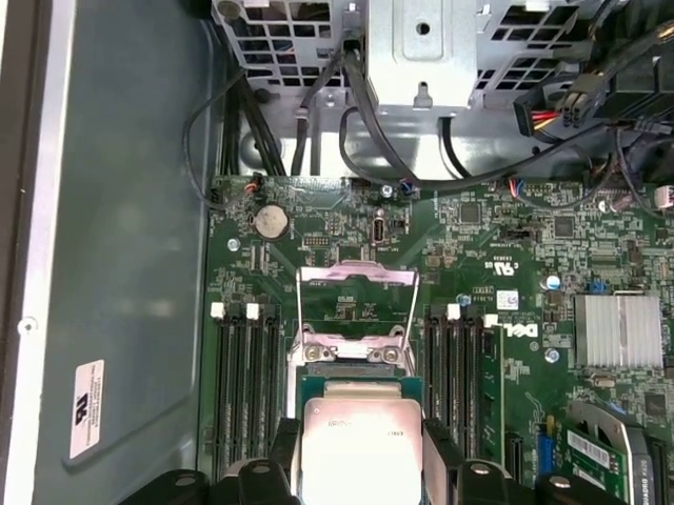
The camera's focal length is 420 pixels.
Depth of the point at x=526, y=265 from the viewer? roughly 255 mm
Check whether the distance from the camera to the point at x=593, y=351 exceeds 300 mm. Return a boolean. false
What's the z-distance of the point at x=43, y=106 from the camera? roughly 112 mm
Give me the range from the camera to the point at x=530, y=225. roughly 257 mm
